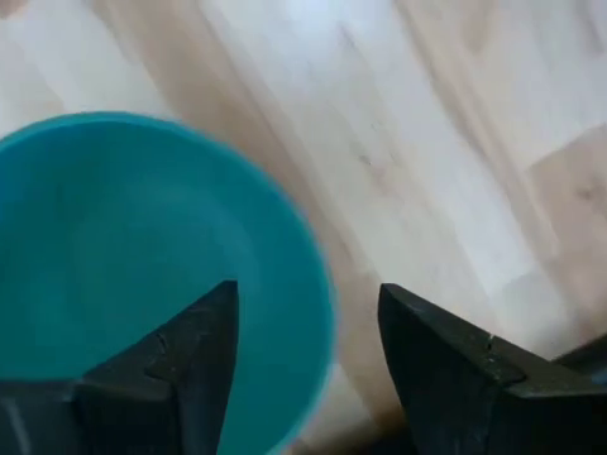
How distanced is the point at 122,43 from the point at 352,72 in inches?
4.27

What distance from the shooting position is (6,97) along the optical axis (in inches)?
7.22

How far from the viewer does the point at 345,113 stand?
7.93 inches

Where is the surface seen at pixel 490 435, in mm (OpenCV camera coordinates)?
(28, 31, 62)

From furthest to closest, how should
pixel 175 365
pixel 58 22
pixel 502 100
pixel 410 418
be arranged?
pixel 502 100
pixel 58 22
pixel 410 418
pixel 175 365

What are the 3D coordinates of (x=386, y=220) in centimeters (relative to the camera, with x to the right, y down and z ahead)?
(4.2, -0.4, 21.7)

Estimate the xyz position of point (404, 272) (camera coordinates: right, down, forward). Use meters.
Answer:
(0.053, 0.024, 0.225)

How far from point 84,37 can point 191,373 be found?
183 mm

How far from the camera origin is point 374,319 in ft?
0.75

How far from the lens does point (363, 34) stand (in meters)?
0.19

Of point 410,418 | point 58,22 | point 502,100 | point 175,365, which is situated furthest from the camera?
point 502,100

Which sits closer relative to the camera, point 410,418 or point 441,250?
point 410,418

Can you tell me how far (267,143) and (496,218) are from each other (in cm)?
12.6

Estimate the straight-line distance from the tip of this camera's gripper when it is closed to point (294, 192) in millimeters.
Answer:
106

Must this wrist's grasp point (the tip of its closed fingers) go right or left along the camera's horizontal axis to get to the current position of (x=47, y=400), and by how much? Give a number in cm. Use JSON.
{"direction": "left", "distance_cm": 2.4}

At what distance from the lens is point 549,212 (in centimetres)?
22.4

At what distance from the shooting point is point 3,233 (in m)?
0.16

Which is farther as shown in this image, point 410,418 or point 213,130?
point 213,130

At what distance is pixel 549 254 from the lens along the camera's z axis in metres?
0.23

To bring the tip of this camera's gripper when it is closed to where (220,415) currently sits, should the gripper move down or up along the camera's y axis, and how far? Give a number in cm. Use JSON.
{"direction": "down", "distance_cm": 2.0}

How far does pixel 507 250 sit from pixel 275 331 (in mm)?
135

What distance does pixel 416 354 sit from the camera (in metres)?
0.08

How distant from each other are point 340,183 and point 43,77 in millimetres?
151

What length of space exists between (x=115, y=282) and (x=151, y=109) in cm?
8.7

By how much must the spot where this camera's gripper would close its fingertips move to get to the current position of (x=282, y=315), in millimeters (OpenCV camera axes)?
(-12, 19, 69)

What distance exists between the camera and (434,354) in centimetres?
7.7
